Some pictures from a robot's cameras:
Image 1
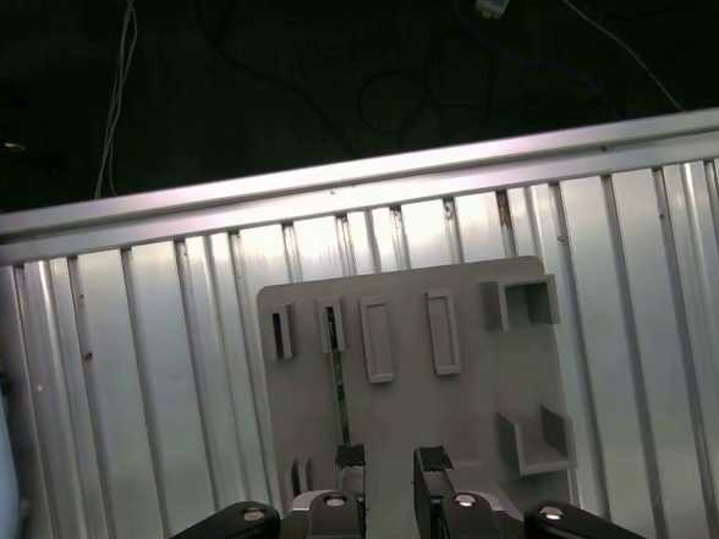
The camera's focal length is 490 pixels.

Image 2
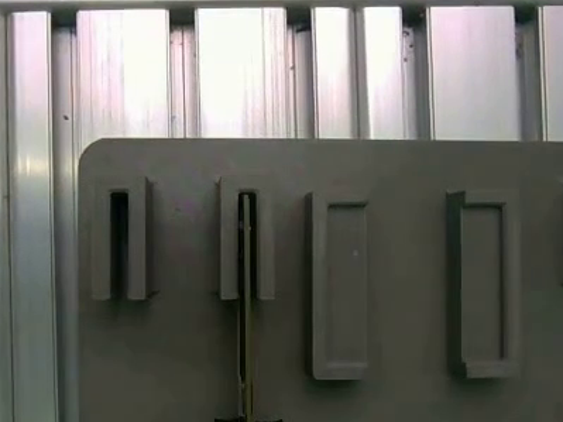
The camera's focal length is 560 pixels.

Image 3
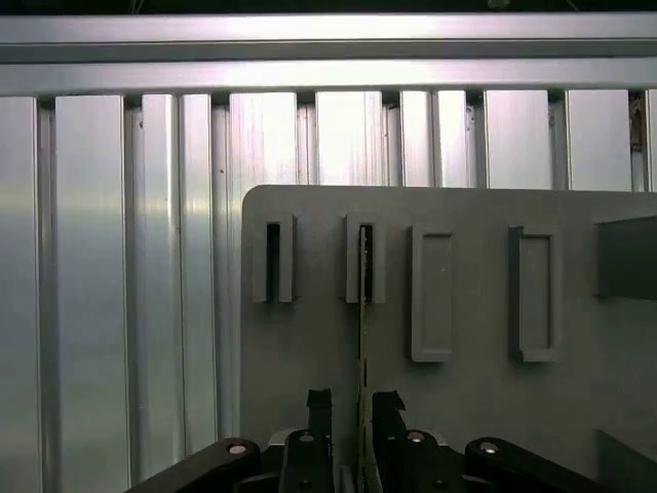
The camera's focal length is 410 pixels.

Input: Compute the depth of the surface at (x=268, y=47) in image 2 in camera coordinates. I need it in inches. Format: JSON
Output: {"estimate_in": 7.6}
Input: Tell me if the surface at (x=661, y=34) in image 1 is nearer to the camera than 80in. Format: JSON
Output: {"estimate": true}
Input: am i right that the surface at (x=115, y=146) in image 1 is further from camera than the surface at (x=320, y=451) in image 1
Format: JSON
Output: {"estimate": true}
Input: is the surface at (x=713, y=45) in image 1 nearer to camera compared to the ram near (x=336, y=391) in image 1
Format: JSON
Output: {"estimate": false}
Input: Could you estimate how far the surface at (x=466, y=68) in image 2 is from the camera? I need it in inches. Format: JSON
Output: {"estimate_in": 8.0}
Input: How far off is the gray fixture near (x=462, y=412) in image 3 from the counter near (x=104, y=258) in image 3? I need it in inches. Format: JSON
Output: {"estimate_in": 7.0}
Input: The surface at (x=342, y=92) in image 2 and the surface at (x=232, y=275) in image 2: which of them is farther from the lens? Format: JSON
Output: {"estimate": "surface at (x=342, y=92) in image 2"}
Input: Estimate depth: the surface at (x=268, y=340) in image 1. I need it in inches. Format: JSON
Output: {"estimate_in": 12.8}
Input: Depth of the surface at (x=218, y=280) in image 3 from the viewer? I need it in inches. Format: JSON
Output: {"estimate_in": 7.4}
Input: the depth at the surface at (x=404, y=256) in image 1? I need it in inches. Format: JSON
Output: {"estimate_in": 14.0}
